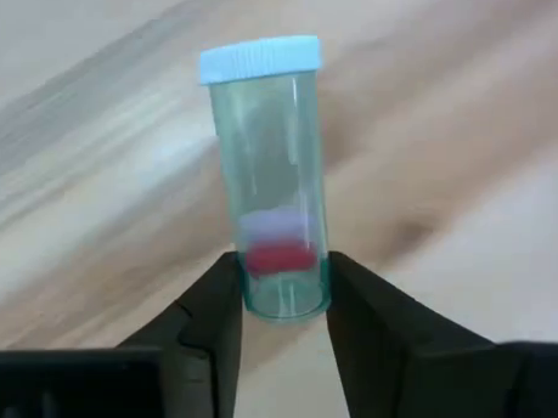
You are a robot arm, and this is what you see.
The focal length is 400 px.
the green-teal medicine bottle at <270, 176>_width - 0.023 metres.
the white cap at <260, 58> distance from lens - 0.079 metres.
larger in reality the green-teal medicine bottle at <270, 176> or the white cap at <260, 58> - The green-teal medicine bottle.
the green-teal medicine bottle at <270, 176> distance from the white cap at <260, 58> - 0.025 metres.
